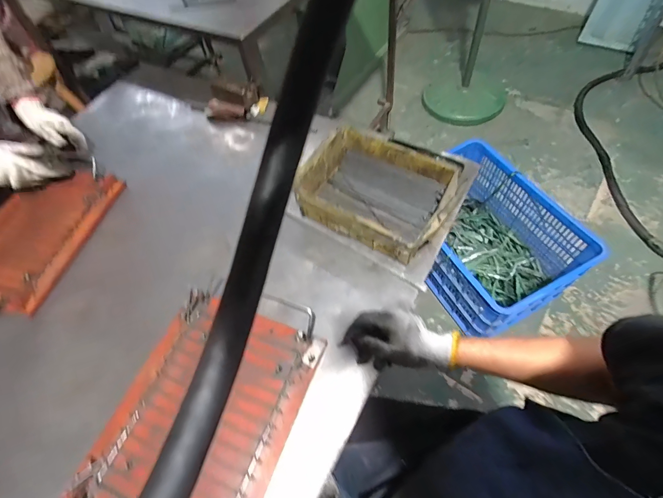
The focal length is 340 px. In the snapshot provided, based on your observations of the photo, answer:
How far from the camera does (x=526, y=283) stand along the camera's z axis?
1.18 m

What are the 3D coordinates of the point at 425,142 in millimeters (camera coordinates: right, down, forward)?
(474, -536, 1686)

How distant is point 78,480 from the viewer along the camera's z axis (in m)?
0.42

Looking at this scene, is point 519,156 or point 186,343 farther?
point 519,156

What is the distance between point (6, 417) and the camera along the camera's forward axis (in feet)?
1.58

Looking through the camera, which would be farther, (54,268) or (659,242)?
(659,242)

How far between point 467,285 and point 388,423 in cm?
59.3

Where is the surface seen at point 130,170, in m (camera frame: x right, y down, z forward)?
(-0.424, -0.164, 0.707)

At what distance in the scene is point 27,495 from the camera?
1.429ft

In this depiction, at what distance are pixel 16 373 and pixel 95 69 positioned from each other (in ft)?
6.91

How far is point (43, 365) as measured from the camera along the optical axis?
520 millimetres

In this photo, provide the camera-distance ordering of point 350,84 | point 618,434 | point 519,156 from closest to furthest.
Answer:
1. point 618,434
2. point 519,156
3. point 350,84

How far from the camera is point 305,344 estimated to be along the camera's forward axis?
49.5cm

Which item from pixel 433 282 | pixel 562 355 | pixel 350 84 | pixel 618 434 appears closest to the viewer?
pixel 618 434

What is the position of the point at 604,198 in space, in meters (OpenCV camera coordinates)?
(1.105, -0.205, 1.359)

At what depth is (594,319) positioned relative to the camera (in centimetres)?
110.4

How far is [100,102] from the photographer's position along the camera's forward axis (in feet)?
2.80

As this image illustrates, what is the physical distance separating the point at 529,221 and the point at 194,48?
215.0 centimetres

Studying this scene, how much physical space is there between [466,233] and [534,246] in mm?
231

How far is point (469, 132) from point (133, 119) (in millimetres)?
1495

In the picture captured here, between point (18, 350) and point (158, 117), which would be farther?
point (158, 117)

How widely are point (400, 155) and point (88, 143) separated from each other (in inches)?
27.62

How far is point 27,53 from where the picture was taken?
1.28 metres
